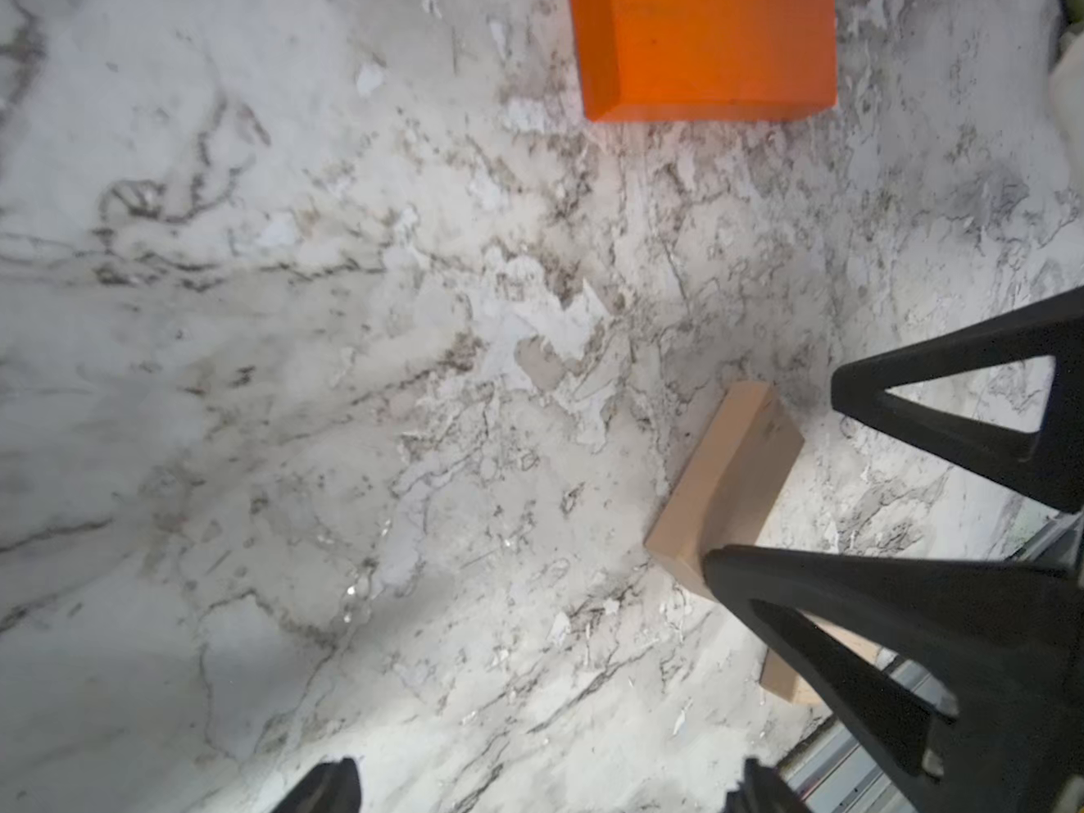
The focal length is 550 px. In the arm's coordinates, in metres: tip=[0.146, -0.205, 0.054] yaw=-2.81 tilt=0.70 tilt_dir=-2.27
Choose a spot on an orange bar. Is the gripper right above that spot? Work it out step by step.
Orange bar: pixel (696, 46)
Where the gripper would land: (429, 681)
Offset right in the image: about 0.064 m
Offset up in the image: about 0.141 m
Image right, in the arm's axes = (cos(yaw), sin(yaw)) = (cos(-2.81), sin(-2.81)) = (-0.946, -0.326)
Image up, in the arm's axes = (-sin(yaw), cos(yaw)) = (0.326, -0.946)
Move = offset right * image right + offset up * image up = 0.064 * (-0.946, -0.326) + 0.141 * (0.326, -0.946) = (-0.015, -0.154) m
Goal = tip + move = (0.146, -0.205) + (-0.015, -0.154) = (0.131, -0.359) m
Length of the move = sqrt((-0.015)^2 + (-0.154)^2) = 0.155 m
Lined up (within 0.02 m)? 0.155 >= 0.02, so no
